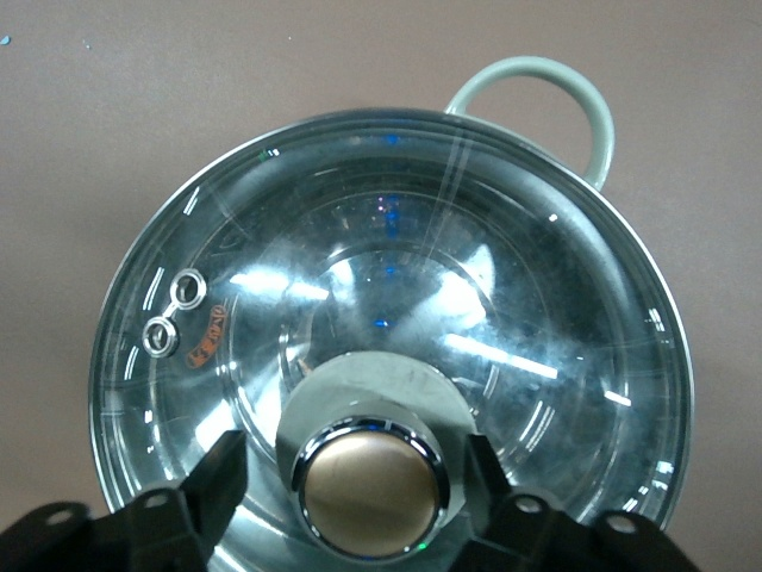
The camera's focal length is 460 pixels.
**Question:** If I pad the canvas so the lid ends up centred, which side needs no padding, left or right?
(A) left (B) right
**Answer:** A

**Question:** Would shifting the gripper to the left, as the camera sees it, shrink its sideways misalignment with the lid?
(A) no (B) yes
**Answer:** A

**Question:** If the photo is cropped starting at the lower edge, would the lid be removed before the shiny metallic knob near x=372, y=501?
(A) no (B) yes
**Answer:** A

